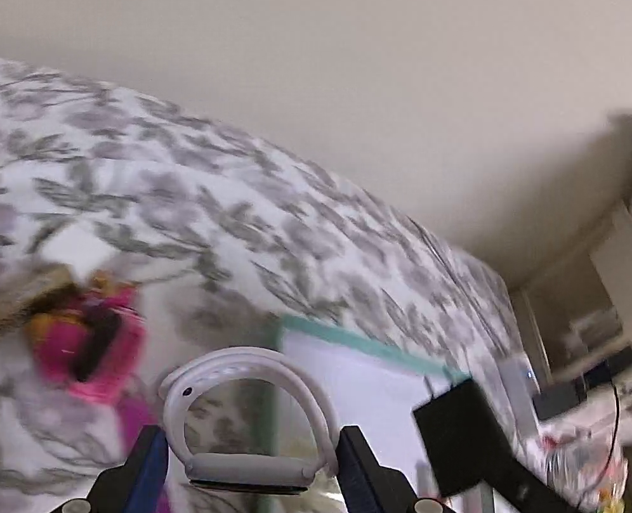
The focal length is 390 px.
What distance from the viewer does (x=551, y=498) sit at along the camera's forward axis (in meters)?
0.11

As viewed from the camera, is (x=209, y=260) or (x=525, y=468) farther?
(x=209, y=260)

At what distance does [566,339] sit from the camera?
78.3 cm

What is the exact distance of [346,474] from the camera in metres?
0.10

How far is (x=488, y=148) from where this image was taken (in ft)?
1.71

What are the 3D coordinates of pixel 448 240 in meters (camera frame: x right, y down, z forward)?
(0.220, -0.034, 0.624)

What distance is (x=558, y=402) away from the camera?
1.288 feet

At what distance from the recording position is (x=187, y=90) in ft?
1.47

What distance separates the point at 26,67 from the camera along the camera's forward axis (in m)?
0.37

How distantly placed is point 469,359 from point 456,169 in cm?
27.1

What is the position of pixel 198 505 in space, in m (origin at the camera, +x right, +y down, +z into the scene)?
(-0.066, 0.146, 0.187)

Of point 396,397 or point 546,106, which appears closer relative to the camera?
point 396,397

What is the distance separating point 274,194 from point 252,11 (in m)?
0.23

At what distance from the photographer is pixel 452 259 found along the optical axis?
0.57 meters

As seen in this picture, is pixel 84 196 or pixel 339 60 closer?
pixel 84 196

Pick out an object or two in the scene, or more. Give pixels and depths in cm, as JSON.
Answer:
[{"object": "pink watch", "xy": [98, 350], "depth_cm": 17.6}, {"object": "white smartwatch", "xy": [247, 407], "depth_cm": 24.9}]

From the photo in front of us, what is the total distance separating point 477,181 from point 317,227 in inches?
11.65

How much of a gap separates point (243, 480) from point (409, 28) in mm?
494
